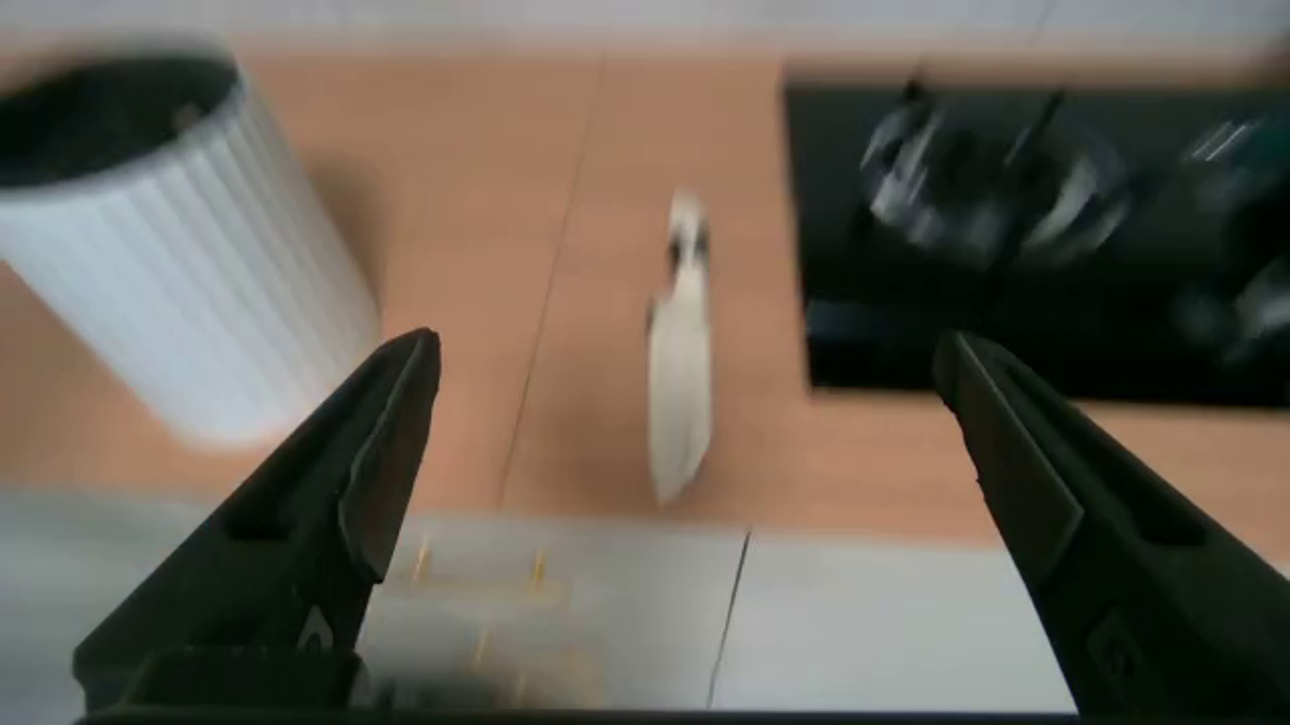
1. What depth would a depth sensor at the camera report for the holder seen at (x=172, y=254)?
A. 200.9 centimeters B. 59.5 centimeters C. 32.4 centimeters D. 109.3 centimeters
C. 32.4 centimeters
2. Does the knife seen at (x=682, y=363) measure wider than 7 centimeters across?
A. Yes B. No
B. No
3. How far is the knife seen at (x=682, y=363) from where the picture was taken?
A. 28.3 centimeters B. 46.8 centimeters C. 10.3 centimeters D. 17.1 centimeters
B. 46.8 centimeters
4. Could you work out the distance between the knife seen at (x=682, y=363) and the holder seen at (x=172, y=254)?
A. 14.1 centimeters B. 20.6 centimeters C. 30.3 centimeters
C. 30.3 centimeters
